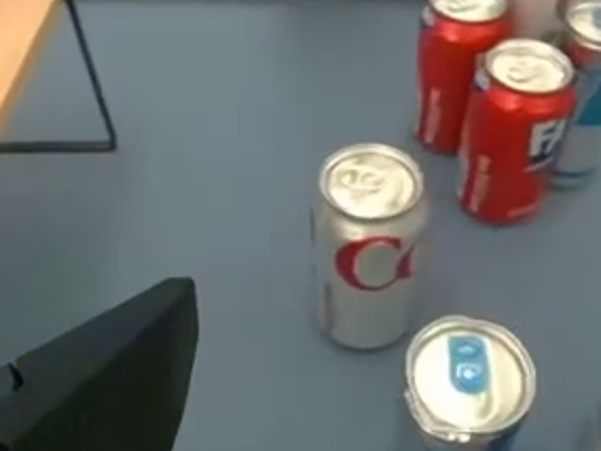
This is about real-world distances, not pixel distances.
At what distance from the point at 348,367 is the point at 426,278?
8.7 centimetres

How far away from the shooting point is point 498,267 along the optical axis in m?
0.473

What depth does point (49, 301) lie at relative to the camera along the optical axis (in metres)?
0.470

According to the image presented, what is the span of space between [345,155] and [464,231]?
0.160 metres

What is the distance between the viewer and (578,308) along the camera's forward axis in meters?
0.449

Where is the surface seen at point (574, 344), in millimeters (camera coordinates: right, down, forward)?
(176, 76, 432)

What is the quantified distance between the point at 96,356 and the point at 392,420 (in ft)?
1.146

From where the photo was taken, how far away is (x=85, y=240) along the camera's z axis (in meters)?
0.504

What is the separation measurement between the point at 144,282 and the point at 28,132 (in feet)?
0.646

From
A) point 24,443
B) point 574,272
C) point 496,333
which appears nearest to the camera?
point 24,443

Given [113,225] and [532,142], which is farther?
[113,225]

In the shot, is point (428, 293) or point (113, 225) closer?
point (428, 293)

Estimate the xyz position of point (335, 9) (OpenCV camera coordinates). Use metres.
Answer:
(0.036, -0.222, 0.693)

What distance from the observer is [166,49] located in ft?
2.149

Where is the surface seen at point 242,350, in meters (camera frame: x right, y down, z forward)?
(-0.036, 0.078, 0.439)

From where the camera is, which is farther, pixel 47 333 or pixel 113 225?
pixel 113 225

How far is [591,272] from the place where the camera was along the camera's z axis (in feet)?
1.532

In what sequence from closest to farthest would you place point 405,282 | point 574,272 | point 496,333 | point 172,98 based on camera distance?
point 496,333 < point 405,282 < point 574,272 < point 172,98

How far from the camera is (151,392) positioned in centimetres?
9.0

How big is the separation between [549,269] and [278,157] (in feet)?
0.739

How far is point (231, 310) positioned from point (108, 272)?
0.093 m

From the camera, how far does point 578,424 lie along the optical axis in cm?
39.8

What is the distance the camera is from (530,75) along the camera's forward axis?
42.0 cm
